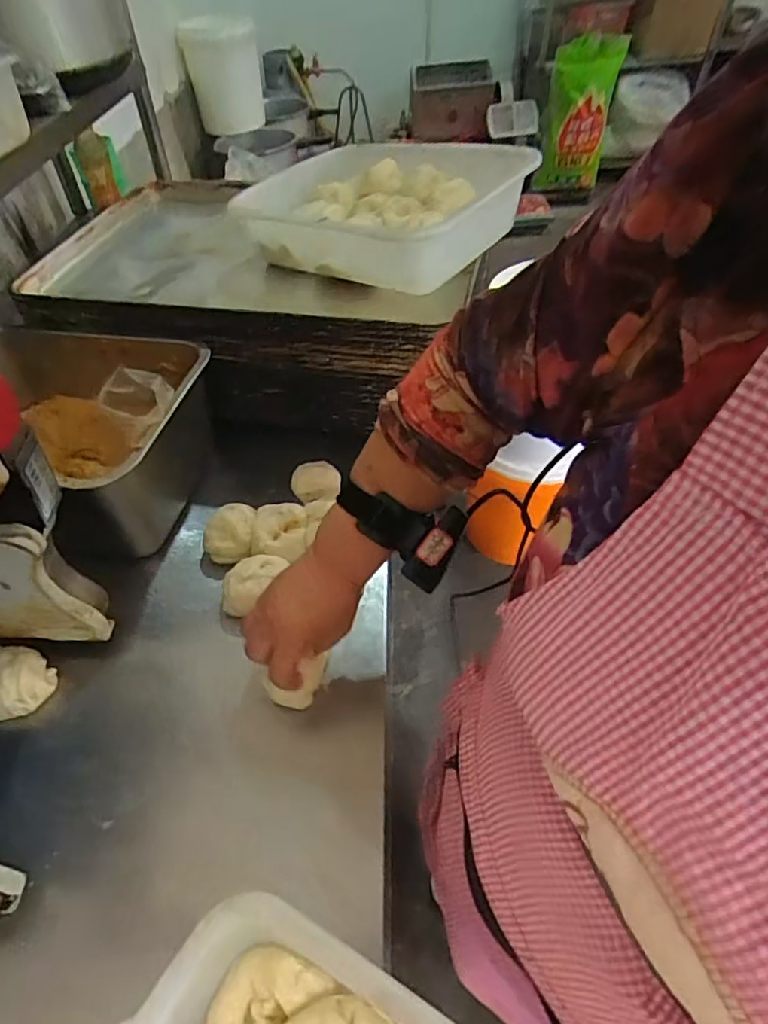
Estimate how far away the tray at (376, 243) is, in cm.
74.6
